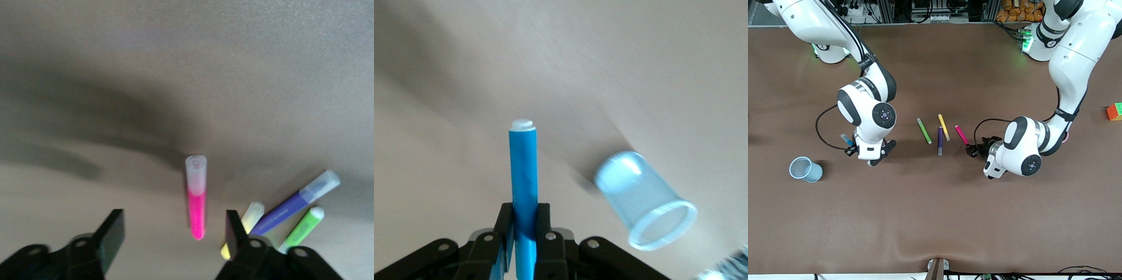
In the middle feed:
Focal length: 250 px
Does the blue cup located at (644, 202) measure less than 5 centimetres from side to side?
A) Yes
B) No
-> B) No
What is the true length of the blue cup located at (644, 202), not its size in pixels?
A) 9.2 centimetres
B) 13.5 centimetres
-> B) 13.5 centimetres
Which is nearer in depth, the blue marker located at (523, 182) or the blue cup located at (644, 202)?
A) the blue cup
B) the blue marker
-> B) the blue marker
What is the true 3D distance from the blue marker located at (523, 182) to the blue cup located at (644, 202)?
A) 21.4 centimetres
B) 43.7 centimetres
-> A) 21.4 centimetres
